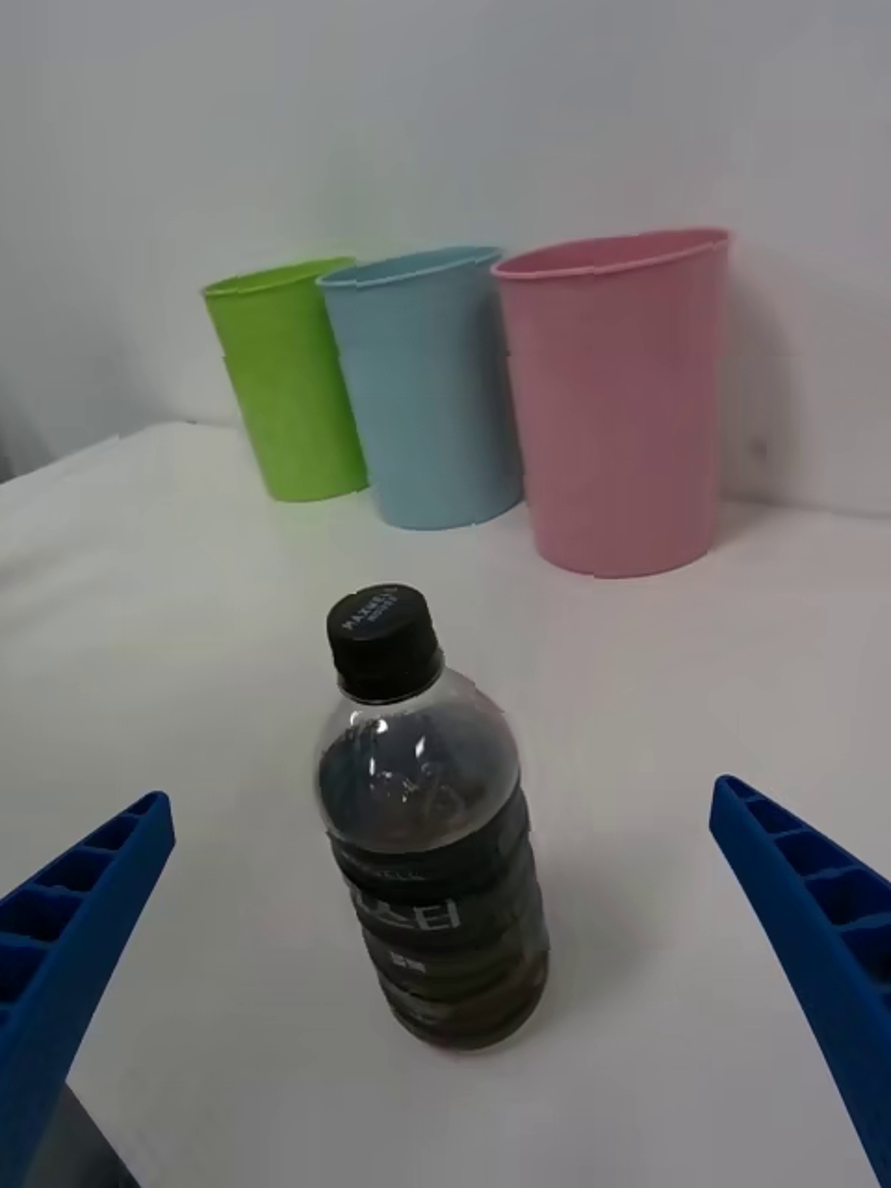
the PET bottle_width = 2.6 in
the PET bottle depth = 8.5 in
